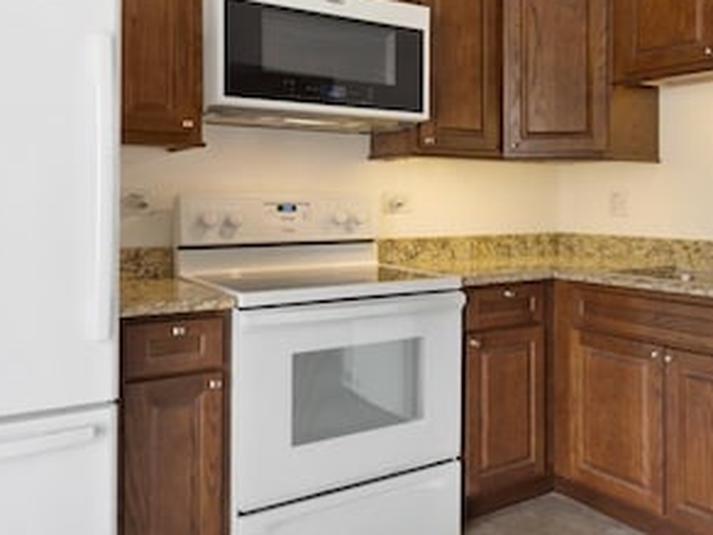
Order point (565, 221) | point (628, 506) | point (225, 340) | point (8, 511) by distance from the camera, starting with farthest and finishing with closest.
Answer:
point (565, 221), point (628, 506), point (225, 340), point (8, 511)

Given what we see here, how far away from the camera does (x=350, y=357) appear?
2.39 metres

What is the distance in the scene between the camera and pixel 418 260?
313cm

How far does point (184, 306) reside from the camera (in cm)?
214

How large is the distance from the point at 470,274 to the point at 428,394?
429mm

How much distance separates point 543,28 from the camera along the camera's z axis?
112 inches

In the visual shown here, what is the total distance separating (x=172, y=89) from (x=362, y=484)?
132 centimetres

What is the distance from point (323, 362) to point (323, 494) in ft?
1.25

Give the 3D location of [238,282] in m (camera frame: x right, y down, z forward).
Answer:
(-0.36, 0.03, 2.50)

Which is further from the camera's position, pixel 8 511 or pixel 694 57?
pixel 694 57

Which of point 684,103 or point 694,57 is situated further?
point 684,103

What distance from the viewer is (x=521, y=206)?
3392 millimetres

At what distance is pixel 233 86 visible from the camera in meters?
2.28

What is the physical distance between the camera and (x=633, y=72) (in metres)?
2.73

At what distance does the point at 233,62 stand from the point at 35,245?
81cm

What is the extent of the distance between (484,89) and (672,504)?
161 cm

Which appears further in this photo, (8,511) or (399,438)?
(399,438)

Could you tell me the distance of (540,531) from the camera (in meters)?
2.68

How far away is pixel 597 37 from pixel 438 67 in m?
0.66

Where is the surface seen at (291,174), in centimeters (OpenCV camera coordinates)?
(-23, -35, 285)

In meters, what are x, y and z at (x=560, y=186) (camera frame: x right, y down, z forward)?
(0.97, -0.38, 3.49)

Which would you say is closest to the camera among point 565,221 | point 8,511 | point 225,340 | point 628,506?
point 8,511

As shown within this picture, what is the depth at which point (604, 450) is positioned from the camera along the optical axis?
268 cm
